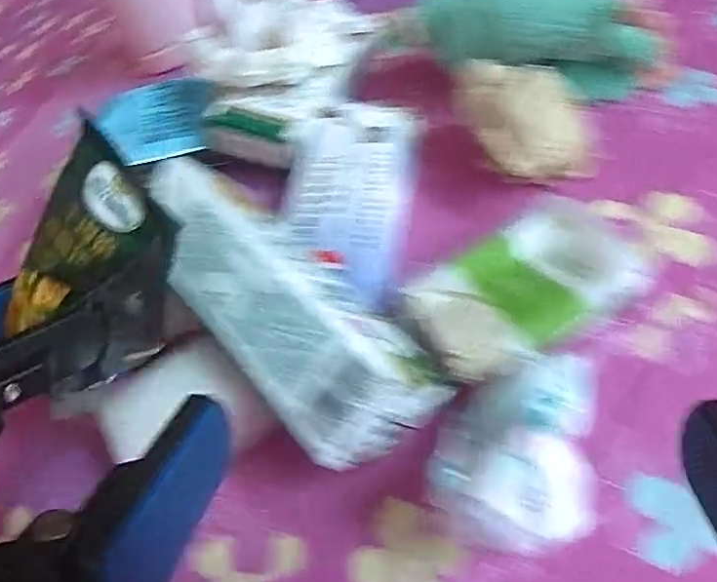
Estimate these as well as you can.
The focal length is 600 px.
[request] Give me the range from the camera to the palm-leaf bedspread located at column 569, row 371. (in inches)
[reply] Palm-leaf bedspread not visible.
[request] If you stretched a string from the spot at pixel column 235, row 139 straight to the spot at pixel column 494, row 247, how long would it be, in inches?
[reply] 5.7
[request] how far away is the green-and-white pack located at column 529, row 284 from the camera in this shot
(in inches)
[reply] 8.0
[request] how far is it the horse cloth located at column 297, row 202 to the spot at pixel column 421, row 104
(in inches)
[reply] Not in the image.
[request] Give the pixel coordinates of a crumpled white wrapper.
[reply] column 509, row 479
